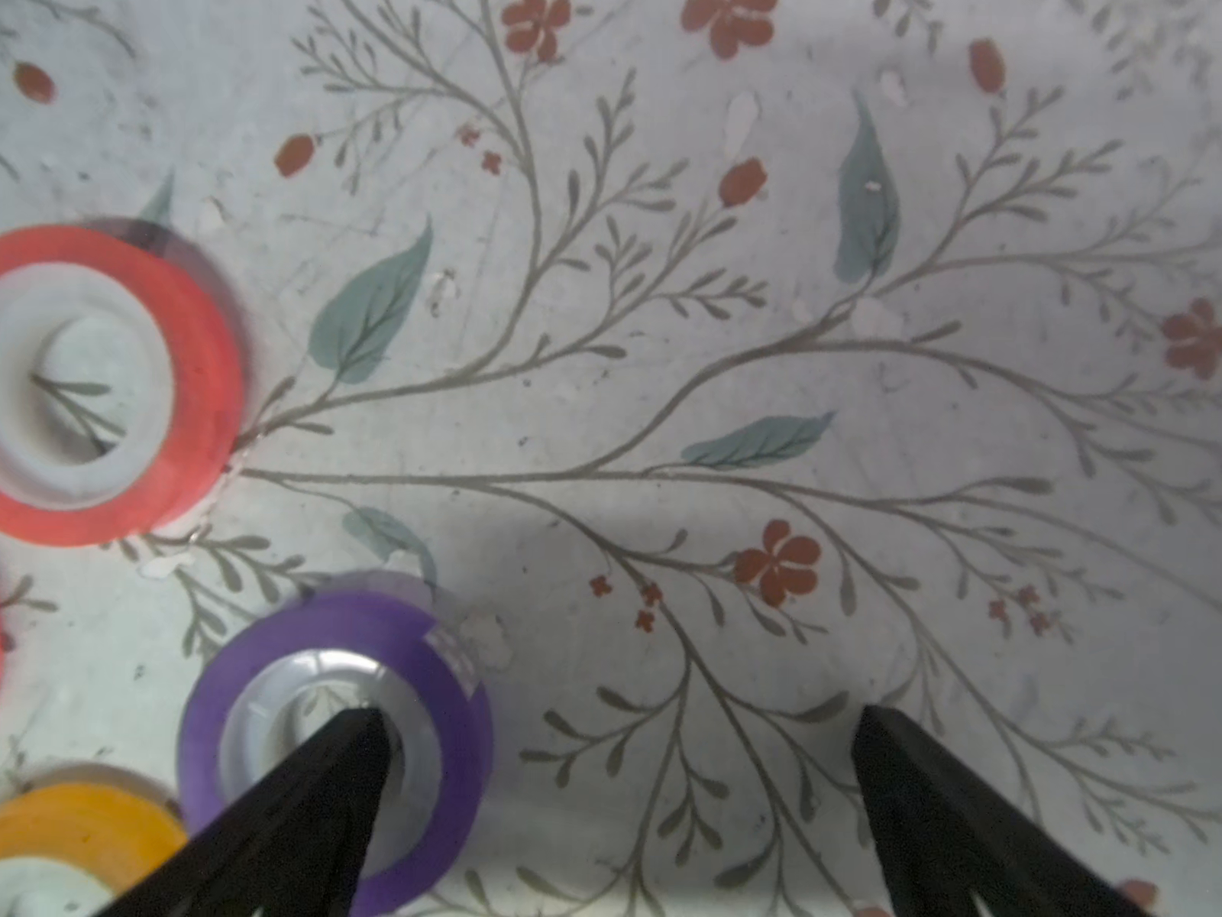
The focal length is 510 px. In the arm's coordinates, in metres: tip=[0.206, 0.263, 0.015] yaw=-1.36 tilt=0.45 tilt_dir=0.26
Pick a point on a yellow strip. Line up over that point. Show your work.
Yellow strip: at (88, 826)
Spot straight below the gripper: (623, 727)
Offset right in the image: about -0.100 m
Offset up in the image: about -0.017 m
Image right, in the arm's axes = (cos(yaw), sin(yaw)) = (cos(-1.36), sin(-1.36)) = (0.209, -0.978)
Image up, in the arm's axes = (-sin(yaw), cos(yaw)) = (0.978, 0.209)
Move = offset right * image right + offset up * image up = -0.100 * (0.209, -0.978) + (-0.017) * (0.978, 0.209) = (-0.038, 0.094) m
Goal = tip + move = (0.206, 0.263) + (-0.038, 0.094) = (0.168, 0.357) m
Distance to move = sqrt((-0.038)^2 + 0.094^2) = 0.101 m
Lined up already (within 0.02 m)? 0.101 >= 0.02, so no
